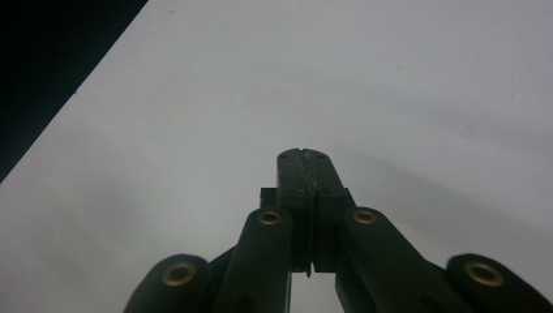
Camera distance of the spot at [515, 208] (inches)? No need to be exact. 6in
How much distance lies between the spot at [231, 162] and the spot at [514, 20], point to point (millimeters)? 214mm
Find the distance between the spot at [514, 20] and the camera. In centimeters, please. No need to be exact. 18cm
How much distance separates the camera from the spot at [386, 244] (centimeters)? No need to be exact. 6cm
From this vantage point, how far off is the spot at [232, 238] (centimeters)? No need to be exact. 19cm
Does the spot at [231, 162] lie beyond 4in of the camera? yes
